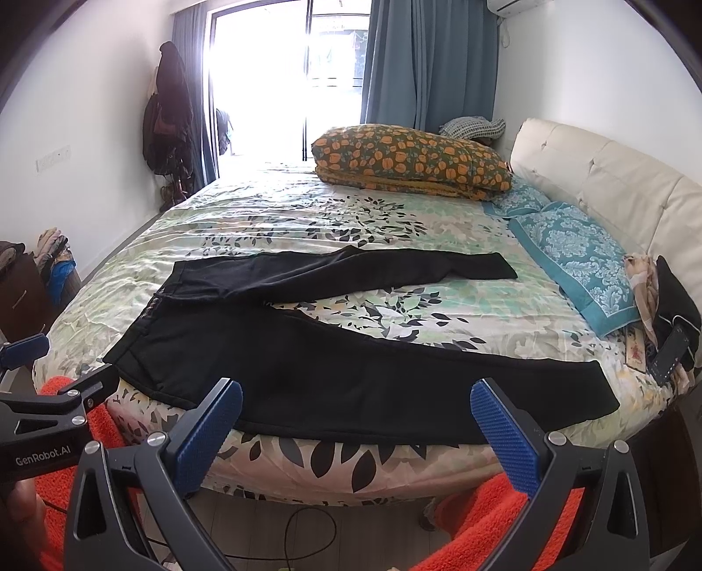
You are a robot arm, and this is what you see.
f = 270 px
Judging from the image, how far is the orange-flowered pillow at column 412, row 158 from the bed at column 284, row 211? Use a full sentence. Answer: The Euclidean distance from the orange-flowered pillow at column 412, row 158 to the bed at column 284, row 211 measures 60.7 cm.
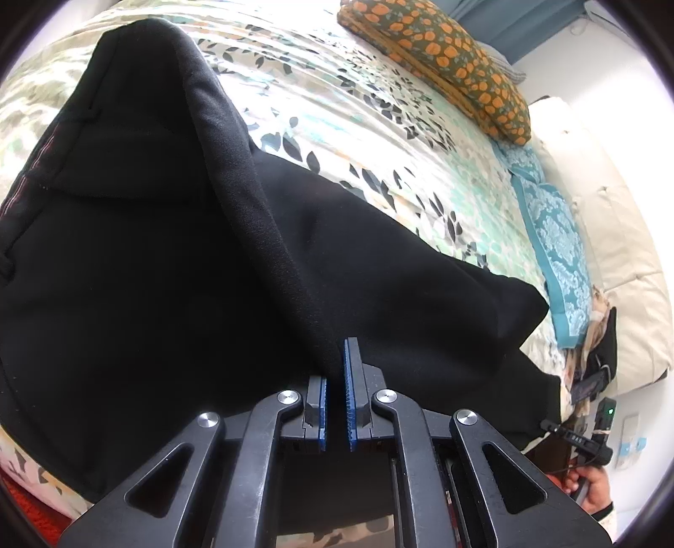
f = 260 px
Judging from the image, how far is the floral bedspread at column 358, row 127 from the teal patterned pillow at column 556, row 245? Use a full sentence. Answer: The Euclidean distance from the floral bedspread at column 358, row 127 to the teal patterned pillow at column 556, row 245 measures 80.3 cm.
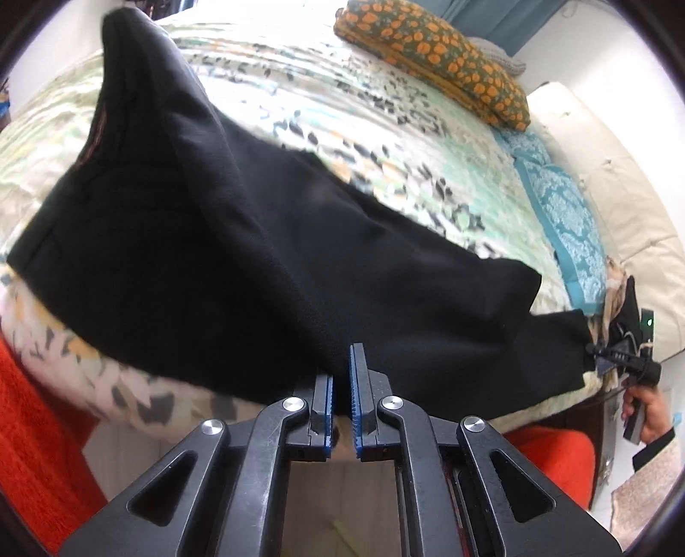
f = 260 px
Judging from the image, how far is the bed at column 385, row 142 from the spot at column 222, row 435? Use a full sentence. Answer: The Euclidean distance from the bed at column 385, row 142 to the spot at column 222, row 435 measures 47.1 cm.
